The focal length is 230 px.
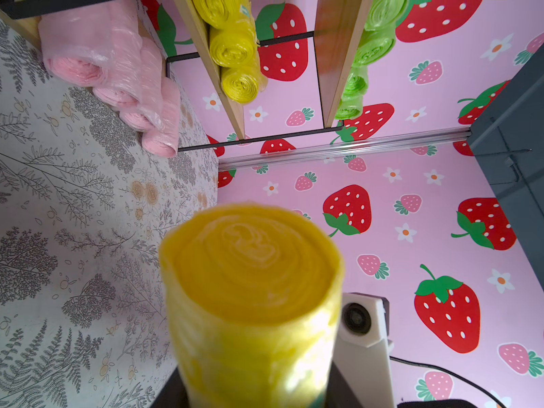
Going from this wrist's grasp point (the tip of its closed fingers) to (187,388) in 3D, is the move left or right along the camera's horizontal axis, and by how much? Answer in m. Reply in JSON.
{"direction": "left", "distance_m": 0.019}

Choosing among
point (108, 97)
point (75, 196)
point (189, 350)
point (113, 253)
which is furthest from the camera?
point (113, 253)

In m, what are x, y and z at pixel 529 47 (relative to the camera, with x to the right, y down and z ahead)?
(0.641, -0.365, 0.622)

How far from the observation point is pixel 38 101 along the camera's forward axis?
8.92 inches

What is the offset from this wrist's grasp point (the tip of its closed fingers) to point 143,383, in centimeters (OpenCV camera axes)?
(-19.4, 20.6, 24.0)

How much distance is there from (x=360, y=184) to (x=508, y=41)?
46.5 cm

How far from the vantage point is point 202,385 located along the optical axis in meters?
0.061

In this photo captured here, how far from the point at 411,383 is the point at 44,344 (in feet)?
2.537

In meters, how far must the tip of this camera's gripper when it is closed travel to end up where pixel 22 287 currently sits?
0.244

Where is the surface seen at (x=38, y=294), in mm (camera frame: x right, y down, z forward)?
(-226, 82, 205)

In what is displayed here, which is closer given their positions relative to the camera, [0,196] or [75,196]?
[0,196]

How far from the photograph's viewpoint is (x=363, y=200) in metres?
0.815

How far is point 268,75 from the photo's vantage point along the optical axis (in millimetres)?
633

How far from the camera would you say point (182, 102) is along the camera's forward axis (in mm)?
590

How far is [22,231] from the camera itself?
0.198m

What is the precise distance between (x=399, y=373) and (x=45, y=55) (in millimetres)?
885

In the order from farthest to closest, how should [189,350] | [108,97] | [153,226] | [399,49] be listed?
[399,49], [153,226], [108,97], [189,350]

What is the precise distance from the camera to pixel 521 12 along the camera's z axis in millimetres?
551

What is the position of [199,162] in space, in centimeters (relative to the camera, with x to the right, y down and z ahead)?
(-21.4, -11.3, 65.7)

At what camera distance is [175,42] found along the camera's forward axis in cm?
53.2

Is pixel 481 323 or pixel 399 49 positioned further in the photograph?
pixel 481 323

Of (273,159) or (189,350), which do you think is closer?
(189,350)

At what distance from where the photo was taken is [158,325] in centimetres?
38.6

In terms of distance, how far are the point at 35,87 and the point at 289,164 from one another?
0.743 m

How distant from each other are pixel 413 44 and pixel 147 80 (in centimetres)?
61.9

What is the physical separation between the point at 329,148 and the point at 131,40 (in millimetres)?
706

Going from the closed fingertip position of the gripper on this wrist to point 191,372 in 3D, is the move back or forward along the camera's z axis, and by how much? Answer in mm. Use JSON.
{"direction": "back", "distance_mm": 31}
